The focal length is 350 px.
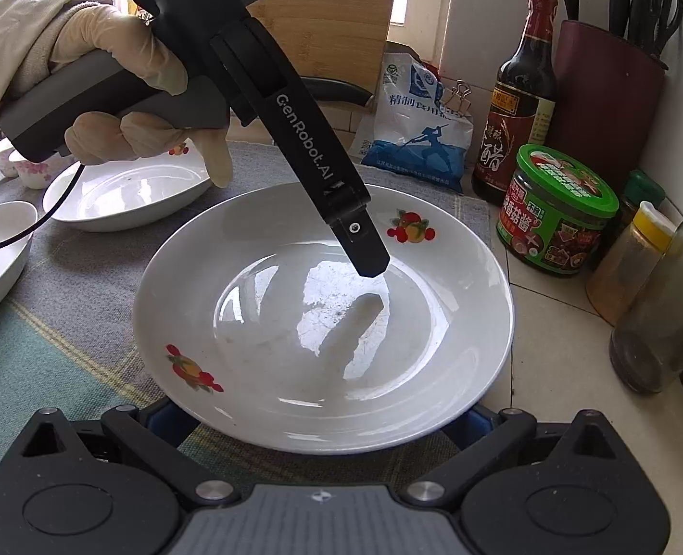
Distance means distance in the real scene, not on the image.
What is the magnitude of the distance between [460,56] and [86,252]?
459 millimetres

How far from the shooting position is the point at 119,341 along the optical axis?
0.580ft

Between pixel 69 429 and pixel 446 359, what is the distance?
0.14 m

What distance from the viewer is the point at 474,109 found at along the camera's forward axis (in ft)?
1.33

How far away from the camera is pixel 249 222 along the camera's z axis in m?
0.20

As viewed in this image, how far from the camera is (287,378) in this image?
0.15m

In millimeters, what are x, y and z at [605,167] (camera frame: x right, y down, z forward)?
(277, -120, 289)

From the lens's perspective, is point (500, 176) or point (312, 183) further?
point (500, 176)

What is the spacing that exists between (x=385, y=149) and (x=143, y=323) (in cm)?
31.1

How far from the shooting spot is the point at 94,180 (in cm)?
30.1

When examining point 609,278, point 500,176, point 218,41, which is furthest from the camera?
point 500,176

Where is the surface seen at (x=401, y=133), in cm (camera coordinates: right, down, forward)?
(6.5, -15.2, 35.7)

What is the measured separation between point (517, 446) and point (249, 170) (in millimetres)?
346

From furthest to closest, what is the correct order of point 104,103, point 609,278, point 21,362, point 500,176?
1. point 500,176
2. point 609,278
3. point 21,362
4. point 104,103

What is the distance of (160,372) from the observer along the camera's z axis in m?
0.11

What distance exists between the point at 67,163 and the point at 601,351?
54.6 centimetres

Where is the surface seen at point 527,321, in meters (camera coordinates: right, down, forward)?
(0.131, 0.029, 0.227)

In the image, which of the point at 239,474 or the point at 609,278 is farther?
the point at 609,278

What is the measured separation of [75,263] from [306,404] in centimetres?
21.7

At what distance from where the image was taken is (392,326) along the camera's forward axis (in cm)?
17.3

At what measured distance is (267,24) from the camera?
0.37 metres

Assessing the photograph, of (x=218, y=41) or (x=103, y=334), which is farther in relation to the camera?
(x=103, y=334)

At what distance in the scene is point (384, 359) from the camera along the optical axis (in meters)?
0.16
